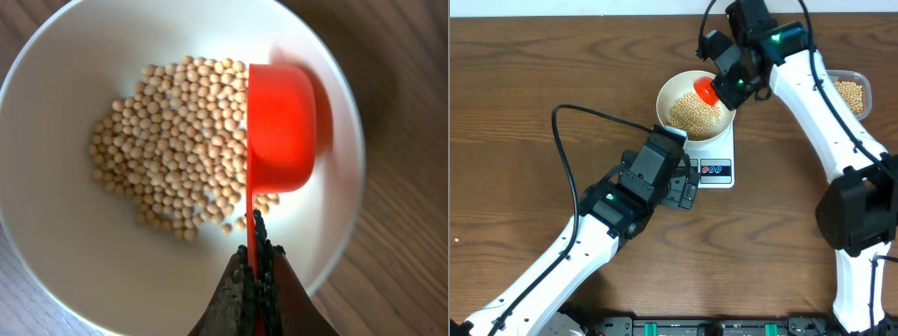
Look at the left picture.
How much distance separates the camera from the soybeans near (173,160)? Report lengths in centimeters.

19.4 cm.

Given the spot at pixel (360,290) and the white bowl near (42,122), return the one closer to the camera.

The white bowl near (42,122).

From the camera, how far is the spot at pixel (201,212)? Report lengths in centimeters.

19.6 cm.

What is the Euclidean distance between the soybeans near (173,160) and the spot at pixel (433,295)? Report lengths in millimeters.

226 mm.

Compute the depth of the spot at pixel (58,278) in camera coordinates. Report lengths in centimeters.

15.3 cm.

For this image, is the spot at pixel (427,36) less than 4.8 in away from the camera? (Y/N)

N.

